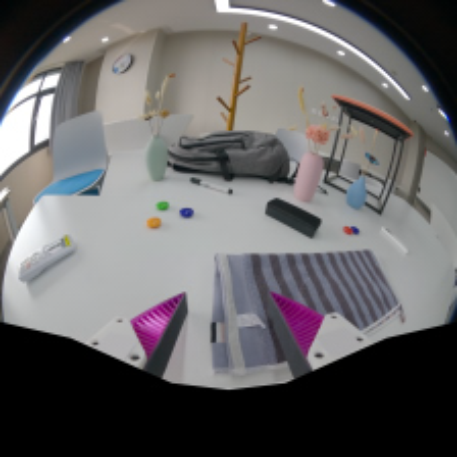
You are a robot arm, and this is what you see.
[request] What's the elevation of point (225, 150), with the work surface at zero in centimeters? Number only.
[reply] 9.4
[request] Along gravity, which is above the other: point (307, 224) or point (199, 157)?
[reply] point (199, 157)
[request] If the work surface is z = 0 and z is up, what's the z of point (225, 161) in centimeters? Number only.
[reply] 6.5
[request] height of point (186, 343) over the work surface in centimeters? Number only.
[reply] 0.0
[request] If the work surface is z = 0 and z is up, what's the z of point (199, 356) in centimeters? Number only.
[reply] 0.0
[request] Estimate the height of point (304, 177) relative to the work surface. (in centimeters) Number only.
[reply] 7.4
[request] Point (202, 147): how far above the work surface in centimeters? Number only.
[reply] 9.8
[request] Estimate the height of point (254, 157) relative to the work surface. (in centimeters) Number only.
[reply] 8.3
